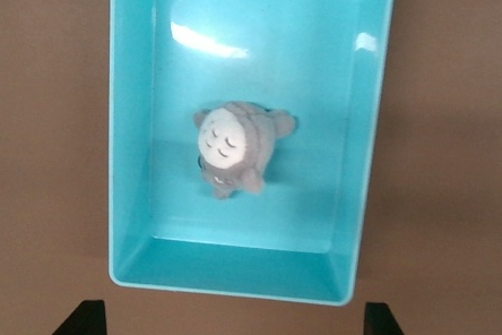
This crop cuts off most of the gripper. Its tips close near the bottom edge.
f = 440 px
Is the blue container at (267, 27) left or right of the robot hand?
right

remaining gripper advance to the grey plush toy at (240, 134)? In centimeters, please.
about 26.4 cm

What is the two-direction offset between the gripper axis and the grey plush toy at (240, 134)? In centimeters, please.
left: 1.2 cm / up: 6.6 cm

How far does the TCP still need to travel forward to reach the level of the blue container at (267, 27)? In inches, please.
about 12.9 in

